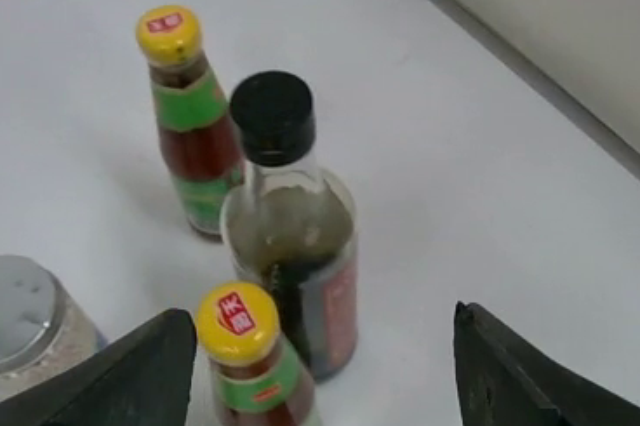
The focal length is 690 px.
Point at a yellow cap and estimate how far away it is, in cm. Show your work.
Pixel: (167, 32)
Endpoints: (136, 35), (200, 35)
Size in the image = 200 - 136 = 64 px
Actual size: about 3.2 cm
Distance = focal length * actual size / size in the image = 690 * 3.2 / 64 = 34.5 cm
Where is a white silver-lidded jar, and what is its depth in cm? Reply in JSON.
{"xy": [9, 324], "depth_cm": 31.0}
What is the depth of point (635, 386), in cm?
44.4
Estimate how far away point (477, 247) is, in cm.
49.5
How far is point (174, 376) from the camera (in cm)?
13.4
